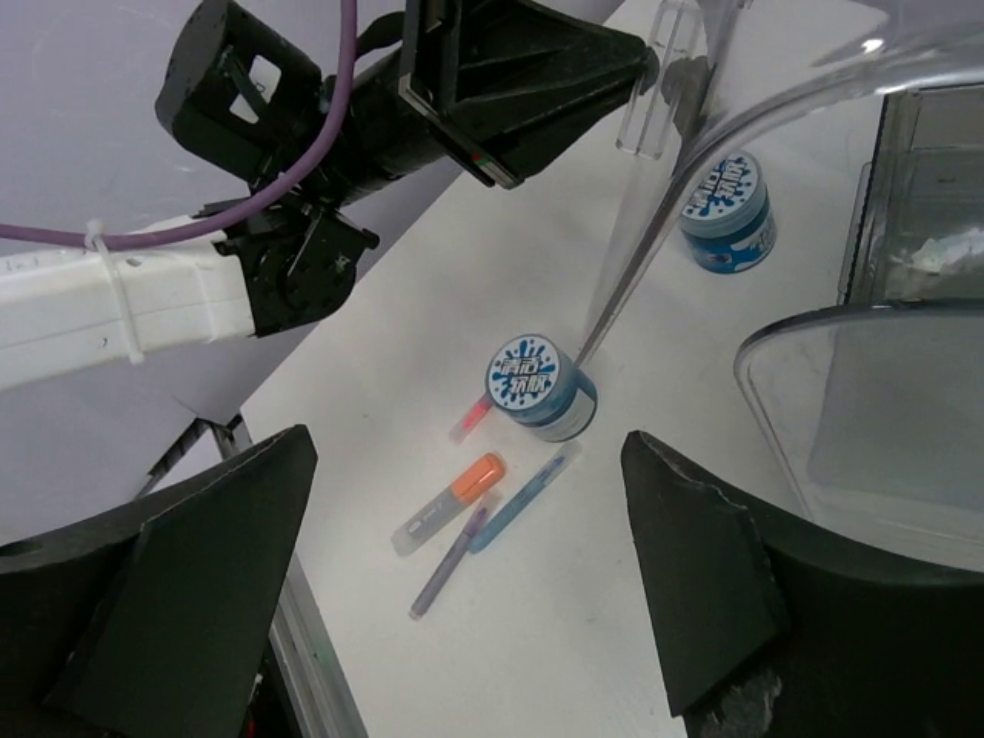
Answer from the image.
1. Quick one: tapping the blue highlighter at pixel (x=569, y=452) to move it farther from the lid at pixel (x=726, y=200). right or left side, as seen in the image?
right
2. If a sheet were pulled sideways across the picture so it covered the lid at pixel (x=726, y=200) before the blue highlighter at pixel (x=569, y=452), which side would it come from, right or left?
right
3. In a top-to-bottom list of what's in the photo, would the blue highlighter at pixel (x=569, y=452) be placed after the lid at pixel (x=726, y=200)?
yes
